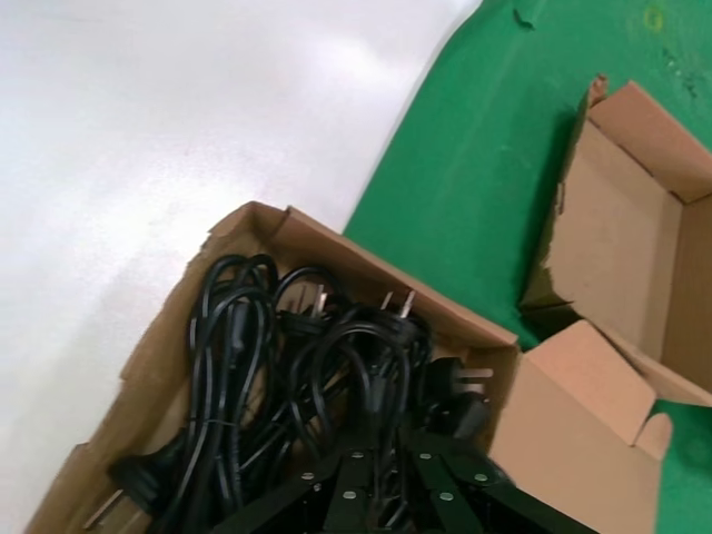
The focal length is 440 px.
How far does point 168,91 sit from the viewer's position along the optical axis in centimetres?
30.1

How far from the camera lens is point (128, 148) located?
28.3 cm

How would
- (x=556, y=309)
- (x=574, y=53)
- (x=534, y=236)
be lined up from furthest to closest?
(x=574, y=53) > (x=534, y=236) > (x=556, y=309)

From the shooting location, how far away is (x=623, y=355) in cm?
34.2

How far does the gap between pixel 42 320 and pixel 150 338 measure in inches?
2.95

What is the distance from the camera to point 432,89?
384 millimetres

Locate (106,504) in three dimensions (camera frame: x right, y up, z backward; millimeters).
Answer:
(-125, -117, -214)

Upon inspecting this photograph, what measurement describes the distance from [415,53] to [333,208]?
17.8cm

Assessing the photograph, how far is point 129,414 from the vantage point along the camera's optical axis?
22.5 centimetres

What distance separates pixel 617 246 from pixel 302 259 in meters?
0.331

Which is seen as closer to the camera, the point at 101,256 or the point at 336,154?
the point at 101,256

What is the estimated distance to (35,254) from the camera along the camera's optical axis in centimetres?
25.1

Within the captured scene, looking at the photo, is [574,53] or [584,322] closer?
[584,322]

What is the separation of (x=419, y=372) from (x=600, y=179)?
0.298 m

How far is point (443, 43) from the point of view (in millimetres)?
410

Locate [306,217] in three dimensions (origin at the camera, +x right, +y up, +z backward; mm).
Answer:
(-30, 30, -253)

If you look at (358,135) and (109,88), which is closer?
(109,88)

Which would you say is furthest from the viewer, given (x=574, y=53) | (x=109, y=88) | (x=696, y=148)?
(x=574, y=53)

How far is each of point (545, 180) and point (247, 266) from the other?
0.301m

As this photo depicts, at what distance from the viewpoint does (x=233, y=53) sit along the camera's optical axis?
325mm

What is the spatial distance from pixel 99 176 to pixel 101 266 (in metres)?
0.058

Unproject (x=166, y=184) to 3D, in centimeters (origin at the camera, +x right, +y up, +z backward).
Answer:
(-12.7, 5.7, -28.7)

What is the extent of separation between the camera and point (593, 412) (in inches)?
13.44
